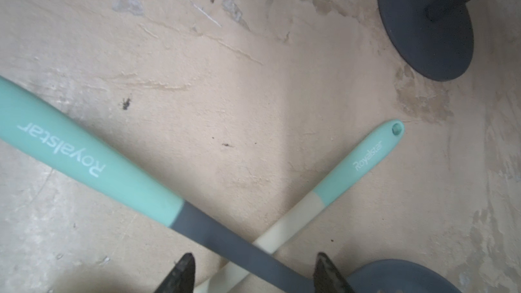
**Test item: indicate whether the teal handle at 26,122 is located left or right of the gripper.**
left

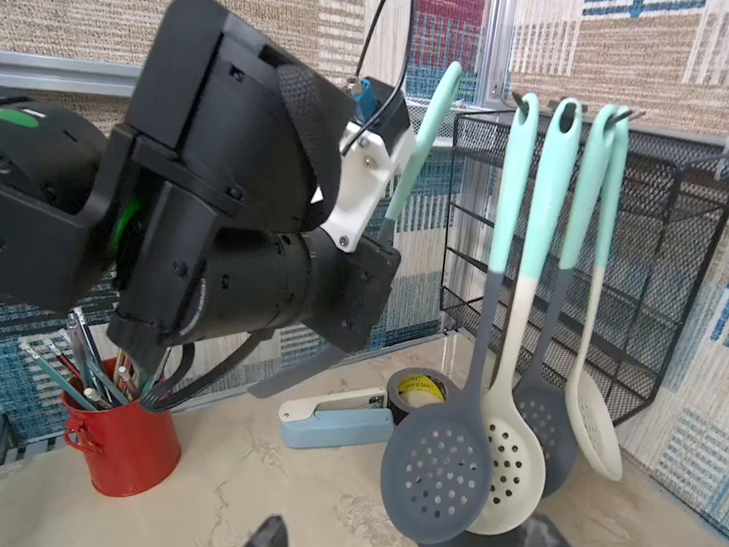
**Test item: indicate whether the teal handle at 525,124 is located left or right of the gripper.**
right

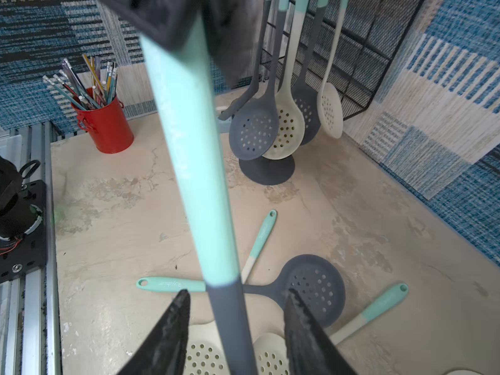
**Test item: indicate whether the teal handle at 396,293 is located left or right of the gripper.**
right

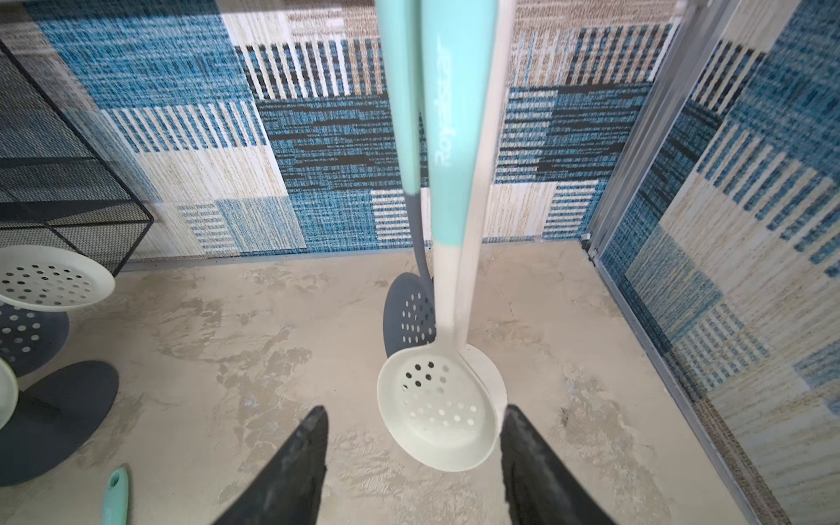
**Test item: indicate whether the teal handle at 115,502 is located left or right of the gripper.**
left

